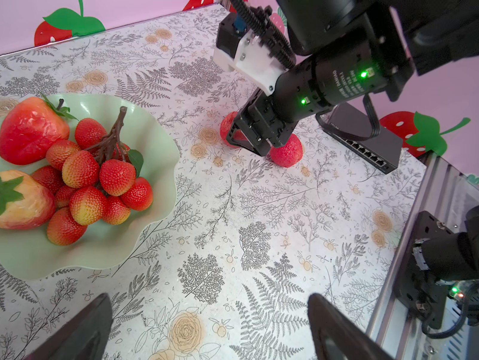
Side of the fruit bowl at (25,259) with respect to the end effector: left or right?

The fruit bowl at (25,259)? left.

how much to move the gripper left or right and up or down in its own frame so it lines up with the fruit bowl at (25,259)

Go 18.2 cm left and 6.0 cm down.

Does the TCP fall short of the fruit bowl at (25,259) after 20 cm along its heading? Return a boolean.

False

